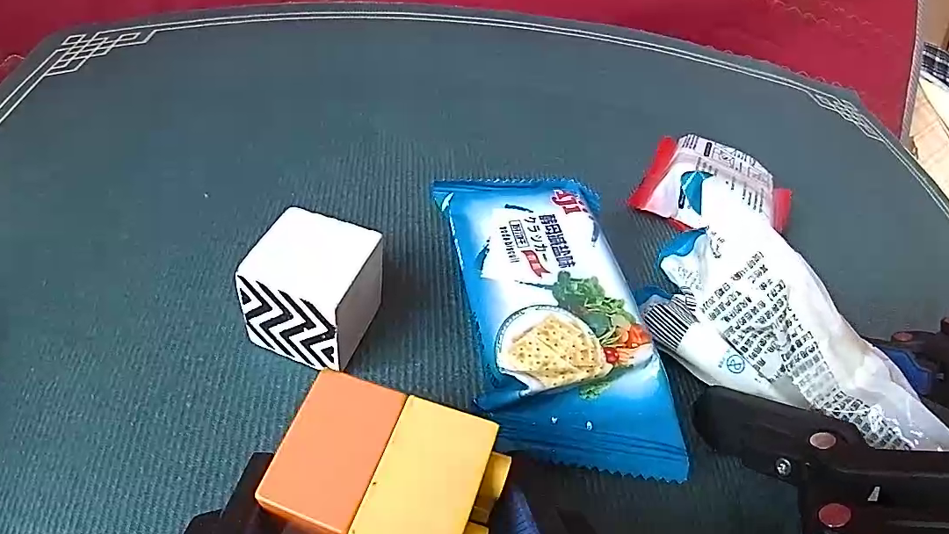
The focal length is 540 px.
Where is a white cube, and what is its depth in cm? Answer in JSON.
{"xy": [309, 283], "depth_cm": 13.5}
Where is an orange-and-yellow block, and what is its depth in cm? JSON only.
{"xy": [382, 481], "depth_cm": 9.8}
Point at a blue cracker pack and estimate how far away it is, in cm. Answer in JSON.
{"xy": [577, 386], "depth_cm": 12.8}
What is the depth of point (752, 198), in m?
0.18
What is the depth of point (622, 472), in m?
0.13
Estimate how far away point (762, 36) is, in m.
0.42
